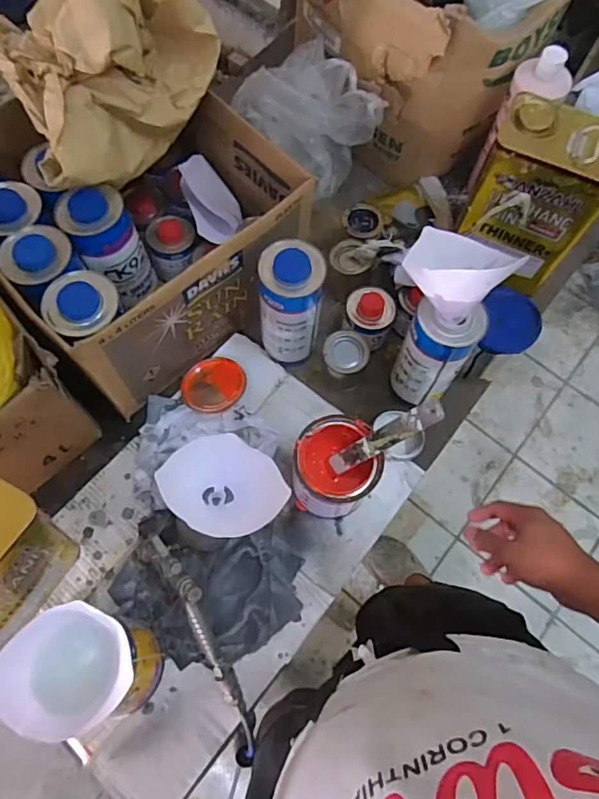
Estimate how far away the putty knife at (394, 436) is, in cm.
58.6
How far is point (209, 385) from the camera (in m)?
0.728
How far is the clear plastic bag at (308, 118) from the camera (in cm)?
77.3
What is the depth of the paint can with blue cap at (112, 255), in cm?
67.8
